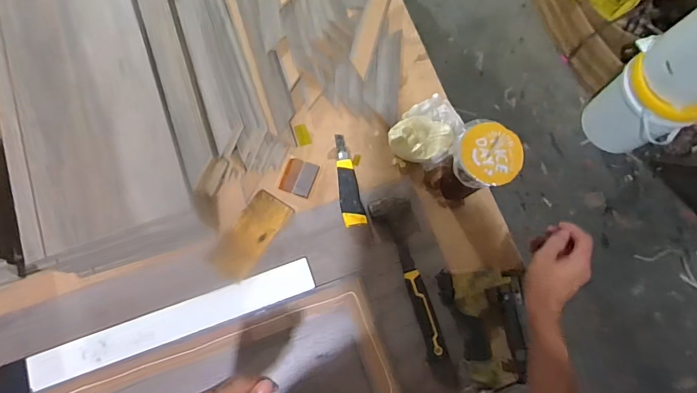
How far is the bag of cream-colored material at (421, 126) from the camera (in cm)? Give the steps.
Opposite edges: (397, 158), (456, 110)
Actual size ≈ 13.9 cm
Size in pixels = √((456 - 397)² + (158 - 110)²) = 76 px
Focal length ≈ 400 px
Distance = focal length × actual size / size in pixels = 400 × 13.9 / 76 = 73.2 cm
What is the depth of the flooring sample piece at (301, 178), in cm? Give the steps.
Opposite edges: (305, 161), (293, 194)
Actual size ≈ 6.4 cm
Size in pixels = √((305 - 293)² + (194 - 161)²) = 35 px
Distance = focal length × actual size / size in pixels = 400 × 6.4 / 35 = 73.1 cm
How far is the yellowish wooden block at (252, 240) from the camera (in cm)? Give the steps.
Opposite edges: (278, 198), (221, 274)
Actual size ≈ 16.2 cm
Size in pixels = √((278 - 221)² + (274 - 198)²) = 95 px
Distance = focal length × actual size / size in pixels = 400 × 16.2 / 95 = 68.2 cm
